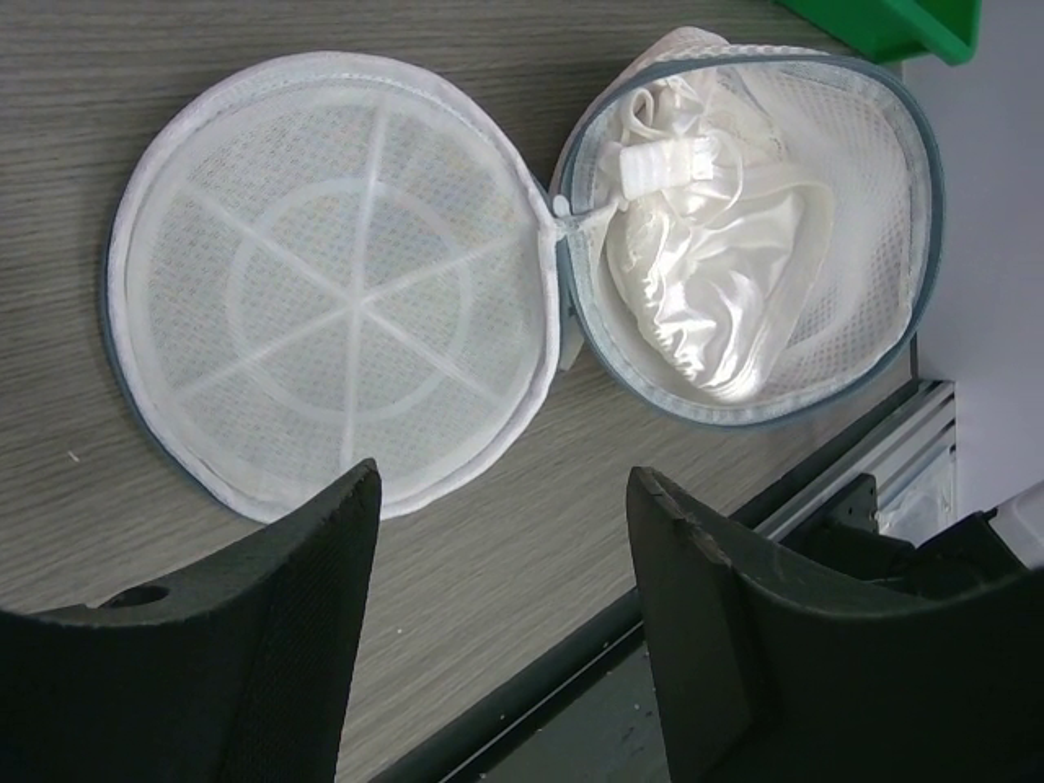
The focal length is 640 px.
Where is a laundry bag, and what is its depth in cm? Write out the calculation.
Location: (346, 276)
Edge pixels: (103, 301), (938, 246)
Apparent size = sqrt((938 - 103)^2 + (301 - 246)^2) = 837 px
Actual size ≈ 30.9 cm
Distance from the camera = focal length * actual size / apparent size = 640 * 30.9 / 837 = 23.6 cm
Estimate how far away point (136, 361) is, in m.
0.198
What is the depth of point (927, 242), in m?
0.263
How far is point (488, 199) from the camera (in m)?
0.239
